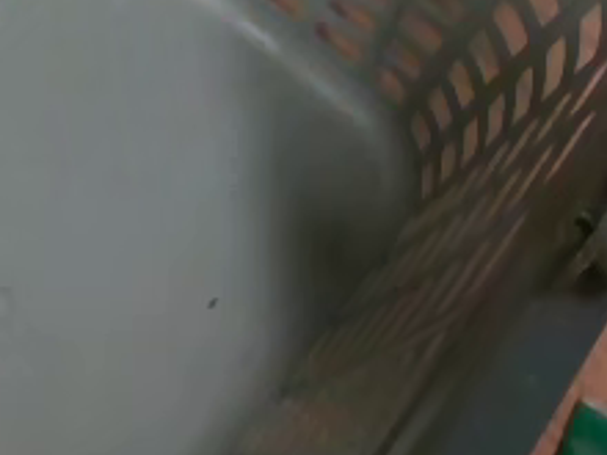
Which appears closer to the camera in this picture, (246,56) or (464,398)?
(464,398)

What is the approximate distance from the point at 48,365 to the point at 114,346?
0.028 metres

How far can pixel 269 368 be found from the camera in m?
0.418

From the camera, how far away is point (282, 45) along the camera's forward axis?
46.5 cm

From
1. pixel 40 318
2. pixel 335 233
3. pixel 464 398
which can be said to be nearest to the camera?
pixel 464 398

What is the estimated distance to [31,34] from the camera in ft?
1.478

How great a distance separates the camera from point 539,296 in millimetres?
166

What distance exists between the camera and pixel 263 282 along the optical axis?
0.431 metres

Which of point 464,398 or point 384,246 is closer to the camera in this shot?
point 464,398

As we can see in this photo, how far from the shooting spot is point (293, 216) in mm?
443

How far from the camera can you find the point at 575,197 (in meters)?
0.179

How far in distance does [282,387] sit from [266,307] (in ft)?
0.126

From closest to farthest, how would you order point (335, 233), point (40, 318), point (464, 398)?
point (464, 398) < point (40, 318) < point (335, 233)

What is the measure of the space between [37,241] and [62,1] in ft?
0.409

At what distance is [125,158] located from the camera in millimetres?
439

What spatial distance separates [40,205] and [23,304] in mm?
46

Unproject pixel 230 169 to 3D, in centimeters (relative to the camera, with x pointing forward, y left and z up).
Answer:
(44.5, 3.5, 2.9)

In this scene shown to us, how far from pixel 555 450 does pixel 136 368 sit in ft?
0.658

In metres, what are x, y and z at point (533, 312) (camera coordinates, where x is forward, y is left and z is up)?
(0.164, -0.043, -0.016)

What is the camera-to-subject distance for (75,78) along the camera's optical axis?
17.62 inches

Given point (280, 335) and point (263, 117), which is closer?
point (280, 335)

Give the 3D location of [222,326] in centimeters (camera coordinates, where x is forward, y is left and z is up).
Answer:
(42.2, 3.6, -4.5)

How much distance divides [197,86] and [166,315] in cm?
11.7
